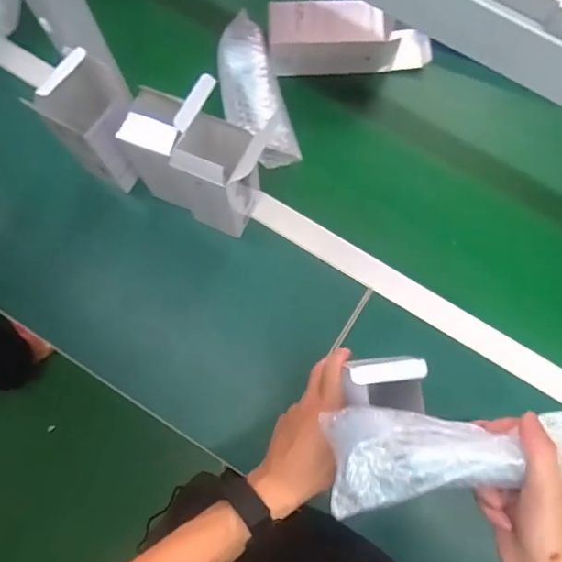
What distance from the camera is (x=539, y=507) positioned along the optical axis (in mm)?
368

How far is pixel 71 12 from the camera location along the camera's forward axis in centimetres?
53.7

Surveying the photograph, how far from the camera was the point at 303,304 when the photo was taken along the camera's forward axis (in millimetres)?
718

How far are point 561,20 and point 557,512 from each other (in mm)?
325

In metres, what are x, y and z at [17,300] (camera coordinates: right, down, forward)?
(-0.483, 0.036, 0.945)

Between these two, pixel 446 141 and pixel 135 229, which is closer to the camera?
pixel 446 141

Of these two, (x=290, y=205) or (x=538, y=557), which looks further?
(x=290, y=205)

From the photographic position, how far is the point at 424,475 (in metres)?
0.377

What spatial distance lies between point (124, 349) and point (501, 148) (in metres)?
0.704

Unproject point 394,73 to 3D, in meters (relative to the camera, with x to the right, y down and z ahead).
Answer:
(0.175, -0.319, 0.793)

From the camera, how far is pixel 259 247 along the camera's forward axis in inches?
28.48

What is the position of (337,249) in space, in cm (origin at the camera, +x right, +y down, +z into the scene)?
(8.0, -4.3, 71.5)

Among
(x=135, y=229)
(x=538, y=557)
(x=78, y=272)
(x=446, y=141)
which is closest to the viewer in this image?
(x=538, y=557)

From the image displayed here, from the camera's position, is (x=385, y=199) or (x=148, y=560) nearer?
(x=148, y=560)

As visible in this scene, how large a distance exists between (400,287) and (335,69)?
338 millimetres

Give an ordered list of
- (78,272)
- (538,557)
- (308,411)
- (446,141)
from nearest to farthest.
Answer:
(538,557)
(308,411)
(446,141)
(78,272)

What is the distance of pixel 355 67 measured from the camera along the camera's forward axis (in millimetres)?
766

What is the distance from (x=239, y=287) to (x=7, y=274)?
0.471 m

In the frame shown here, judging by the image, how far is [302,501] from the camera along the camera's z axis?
1.390 ft

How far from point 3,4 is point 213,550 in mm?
801

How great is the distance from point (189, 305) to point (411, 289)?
0.337 meters

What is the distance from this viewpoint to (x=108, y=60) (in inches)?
23.70

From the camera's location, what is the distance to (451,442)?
38.3cm
